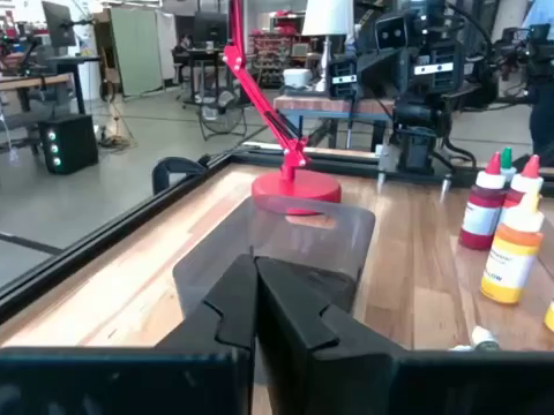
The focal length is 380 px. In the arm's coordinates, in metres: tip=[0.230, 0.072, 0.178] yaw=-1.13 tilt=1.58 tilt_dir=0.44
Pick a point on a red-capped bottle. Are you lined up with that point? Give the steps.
Red-capped bottle: pixel (488, 194)
Where the gripper would land if lowered straight down: below the image
Gap right in the image ≈ 0.299 m
Gap up in the image ≈ 0.321 m
Image right, in the arm's axes = (cos(yaw), sin(yaw)) = (cos(-1.13), sin(-1.13)) = (0.427, -0.904)
Image up, in the arm's axes = (-sin(yaw), cos(yaw)) = (0.904, 0.427)
Move = gap right · image right + gap up · image up = 0.299 · (0.427, -0.904) + 0.321 · (0.904, 0.427) = (0.418, -0.133) m
New position = tip + move = (0.230, 0.072) + (0.418, -0.133) = (0.648, -0.061) m
Length of the move = √(0.418² + (-0.133)²) = 0.439 m
Lined up (within 0.02 m)? 0.439 ≥ 0.02, so no
